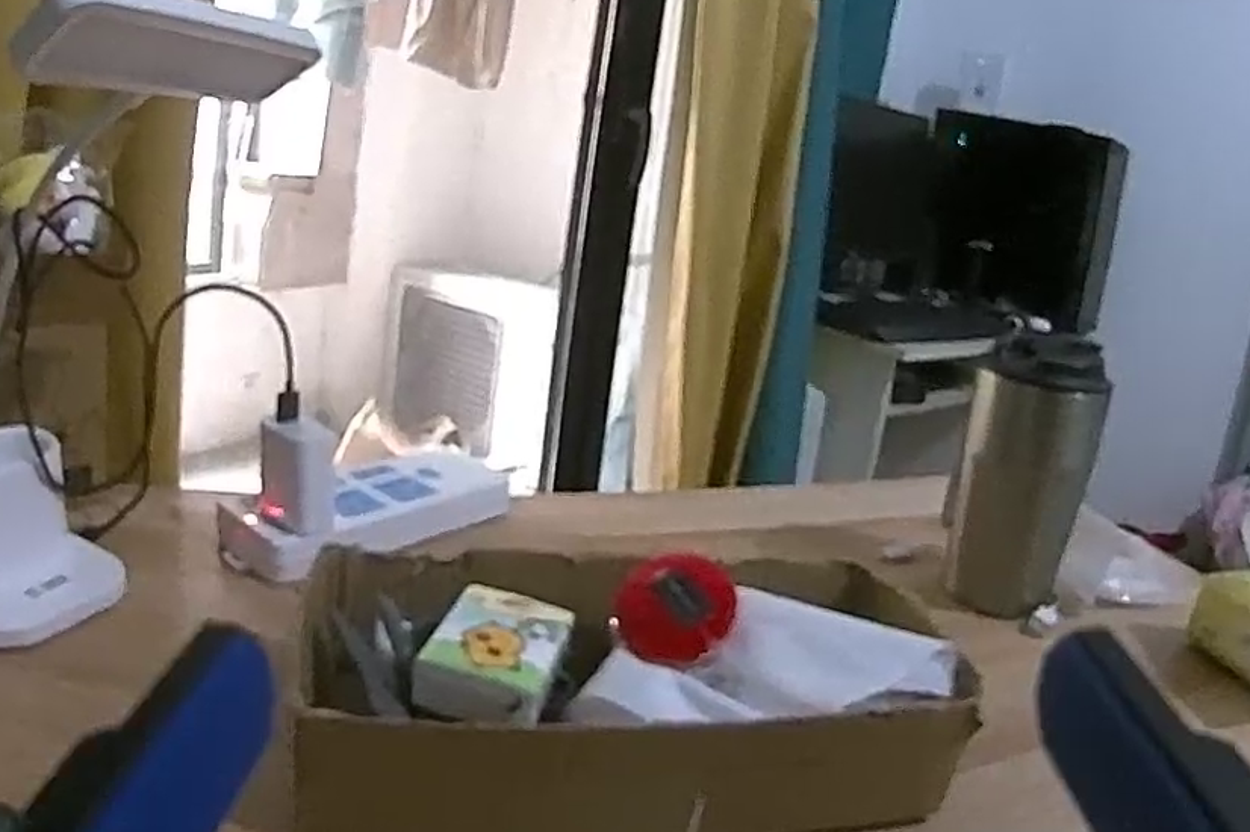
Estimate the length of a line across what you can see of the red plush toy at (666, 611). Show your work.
Actual span ~ 5.1 cm
Edges: (613, 611), (737, 611)
Apparent span = 737 - 613 = 124 px
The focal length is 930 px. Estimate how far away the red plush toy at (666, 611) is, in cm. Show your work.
Depth = focal length * actual span / apparent span = 930 * 5.1 / 124 = 38.2 cm
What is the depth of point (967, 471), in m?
0.545
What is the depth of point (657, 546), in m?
0.597
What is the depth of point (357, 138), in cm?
246.6
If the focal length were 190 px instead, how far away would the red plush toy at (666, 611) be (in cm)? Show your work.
Depth = focal length * actual span / apparent span = 190 * 5.1 / 124 = 7.8 cm
